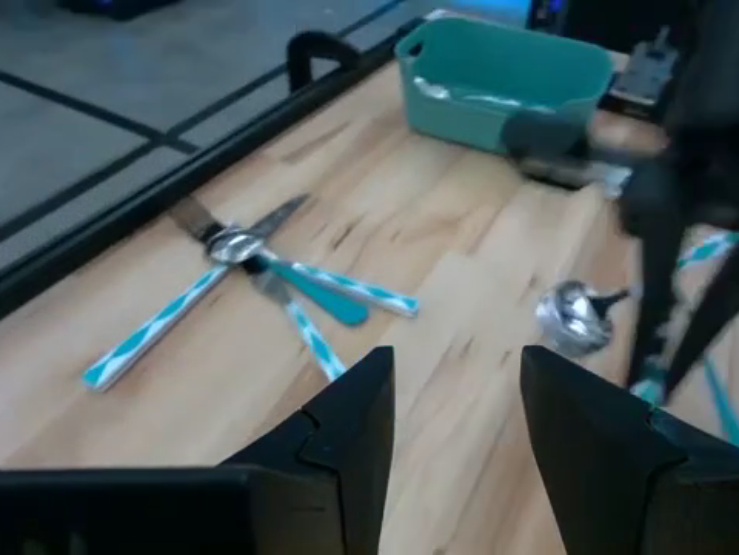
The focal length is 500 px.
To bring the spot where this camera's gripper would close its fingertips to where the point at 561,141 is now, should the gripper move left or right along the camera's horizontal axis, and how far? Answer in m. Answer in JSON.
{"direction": "right", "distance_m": 0.058}

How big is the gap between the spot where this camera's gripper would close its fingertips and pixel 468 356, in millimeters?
228

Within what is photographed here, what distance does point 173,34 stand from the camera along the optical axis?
9.042 ft

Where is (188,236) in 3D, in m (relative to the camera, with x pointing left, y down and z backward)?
(0.144, -0.033, -0.414)

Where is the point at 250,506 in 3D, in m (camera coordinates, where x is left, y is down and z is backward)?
(0.008, 0.016, -0.036)

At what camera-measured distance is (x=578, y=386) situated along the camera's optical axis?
80mm

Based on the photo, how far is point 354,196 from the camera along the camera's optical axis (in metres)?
0.451

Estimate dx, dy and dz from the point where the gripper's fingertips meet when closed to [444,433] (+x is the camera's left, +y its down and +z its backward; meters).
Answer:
(-0.025, 0.072, -0.183)

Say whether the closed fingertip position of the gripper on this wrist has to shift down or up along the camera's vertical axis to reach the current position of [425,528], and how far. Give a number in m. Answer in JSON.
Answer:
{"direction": "down", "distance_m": 0.110}

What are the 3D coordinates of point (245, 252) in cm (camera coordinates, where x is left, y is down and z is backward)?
(9.3, -1.9, -38.9)

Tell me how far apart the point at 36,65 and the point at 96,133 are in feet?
2.526

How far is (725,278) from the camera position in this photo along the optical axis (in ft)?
0.570

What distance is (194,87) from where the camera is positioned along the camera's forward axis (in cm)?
234.8

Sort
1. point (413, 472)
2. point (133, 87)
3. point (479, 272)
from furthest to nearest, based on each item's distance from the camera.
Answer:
point (133, 87) → point (479, 272) → point (413, 472)

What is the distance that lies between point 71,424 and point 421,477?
20.3 centimetres

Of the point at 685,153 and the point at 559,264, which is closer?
the point at 685,153

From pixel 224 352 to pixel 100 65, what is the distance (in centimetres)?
268.7

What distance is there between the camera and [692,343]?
0.593 feet

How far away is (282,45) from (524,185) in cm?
254.9

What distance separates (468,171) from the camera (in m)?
0.478

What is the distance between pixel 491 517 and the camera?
0.257 metres

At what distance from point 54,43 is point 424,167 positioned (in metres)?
2.924

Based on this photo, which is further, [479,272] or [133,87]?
[133,87]

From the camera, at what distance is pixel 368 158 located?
495 millimetres

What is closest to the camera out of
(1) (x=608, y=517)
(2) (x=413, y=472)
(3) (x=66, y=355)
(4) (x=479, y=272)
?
(1) (x=608, y=517)

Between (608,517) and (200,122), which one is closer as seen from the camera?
(608,517)

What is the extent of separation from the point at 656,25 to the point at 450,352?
5.105 ft
